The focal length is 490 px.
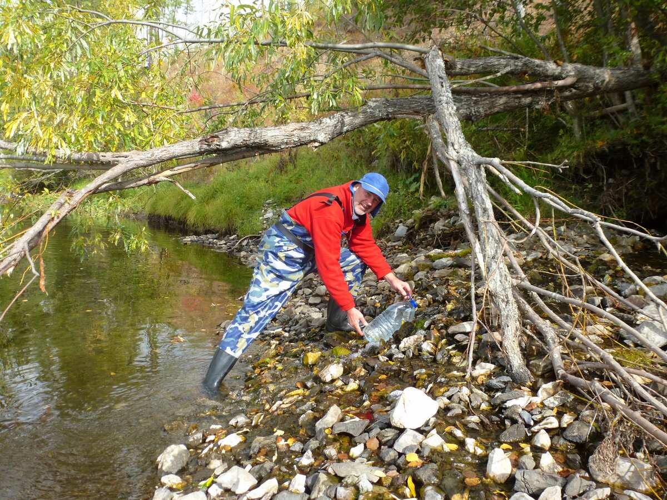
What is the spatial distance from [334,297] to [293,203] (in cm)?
909

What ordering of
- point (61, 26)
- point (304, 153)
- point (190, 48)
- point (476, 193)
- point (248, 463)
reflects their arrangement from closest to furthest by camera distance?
point (248, 463), point (476, 193), point (61, 26), point (190, 48), point (304, 153)

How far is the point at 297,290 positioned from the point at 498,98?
3977 millimetres

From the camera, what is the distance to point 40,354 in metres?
5.67

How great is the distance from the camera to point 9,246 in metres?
3.58

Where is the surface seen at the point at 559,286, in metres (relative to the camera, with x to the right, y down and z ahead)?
(2.38, 0.39, 5.14)

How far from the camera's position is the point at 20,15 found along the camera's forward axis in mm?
4684

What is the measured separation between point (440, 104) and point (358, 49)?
1570mm

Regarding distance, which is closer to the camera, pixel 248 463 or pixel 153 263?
pixel 248 463

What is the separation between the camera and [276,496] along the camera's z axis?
9.01ft

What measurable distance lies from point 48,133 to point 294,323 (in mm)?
3364

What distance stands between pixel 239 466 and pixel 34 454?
5.50ft

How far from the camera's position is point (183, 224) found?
55.1 feet

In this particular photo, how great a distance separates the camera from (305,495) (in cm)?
273

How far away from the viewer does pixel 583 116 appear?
680 cm

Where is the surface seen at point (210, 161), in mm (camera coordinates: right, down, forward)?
(-1285, -925, 5090)

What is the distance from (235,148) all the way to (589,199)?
481cm

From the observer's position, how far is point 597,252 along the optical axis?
598 cm

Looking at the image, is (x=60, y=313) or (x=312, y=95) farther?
(x=60, y=313)

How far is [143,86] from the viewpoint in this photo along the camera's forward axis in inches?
227

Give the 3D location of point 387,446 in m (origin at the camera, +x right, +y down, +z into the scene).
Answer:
(0.34, 1.23, 3.05)

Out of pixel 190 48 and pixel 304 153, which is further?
pixel 304 153

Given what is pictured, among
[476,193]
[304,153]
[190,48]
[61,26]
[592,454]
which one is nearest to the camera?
[592,454]
